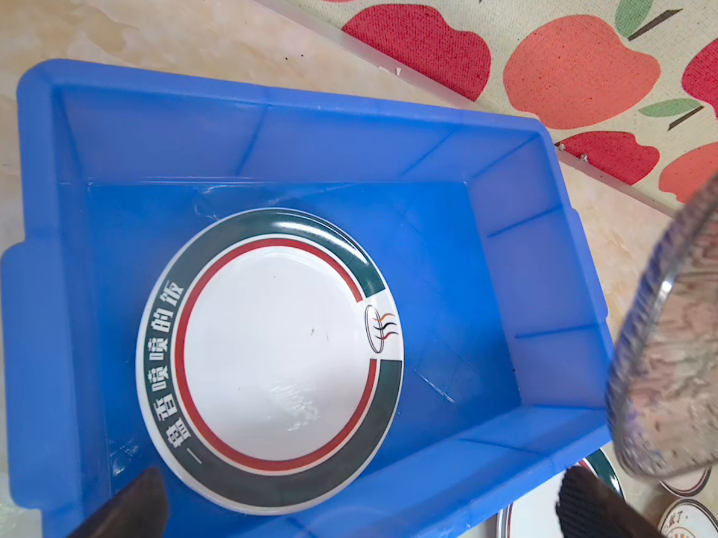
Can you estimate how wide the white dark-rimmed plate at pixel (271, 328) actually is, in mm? Edge to edge, the white dark-rimmed plate at pixel (271, 328) spans 174 millimeters.
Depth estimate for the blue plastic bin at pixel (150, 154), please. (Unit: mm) The blue plastic bin at pixel (150, 154) lies at roughly 238 millimeters from the camera.
